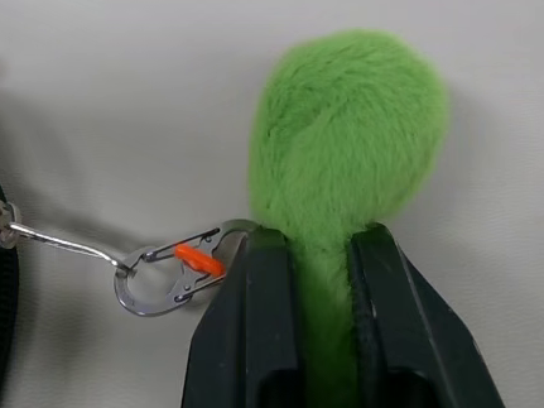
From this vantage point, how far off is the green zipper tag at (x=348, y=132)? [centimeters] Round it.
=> 9
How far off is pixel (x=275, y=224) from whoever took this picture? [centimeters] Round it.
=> 9
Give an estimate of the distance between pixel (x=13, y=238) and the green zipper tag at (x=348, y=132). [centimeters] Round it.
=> 7
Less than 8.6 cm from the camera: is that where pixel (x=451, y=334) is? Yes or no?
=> Yes
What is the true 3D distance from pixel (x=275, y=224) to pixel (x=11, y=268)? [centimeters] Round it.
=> 6
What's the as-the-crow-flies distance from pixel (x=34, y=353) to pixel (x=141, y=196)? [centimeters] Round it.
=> 4
